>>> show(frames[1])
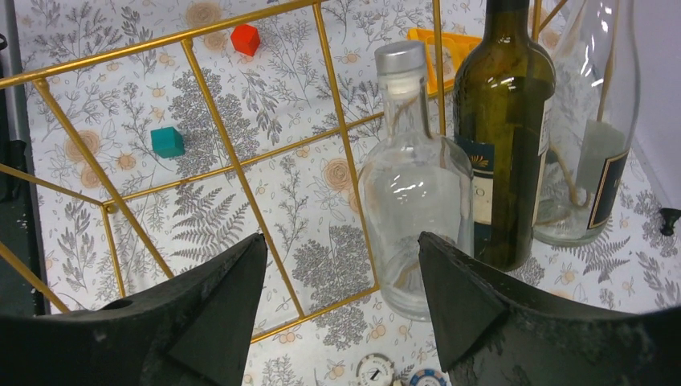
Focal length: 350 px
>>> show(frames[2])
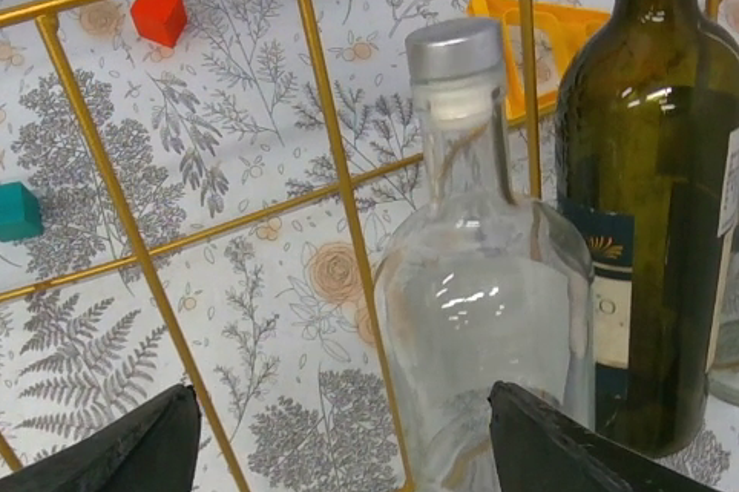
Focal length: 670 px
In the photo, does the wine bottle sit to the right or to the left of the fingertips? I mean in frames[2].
Right.
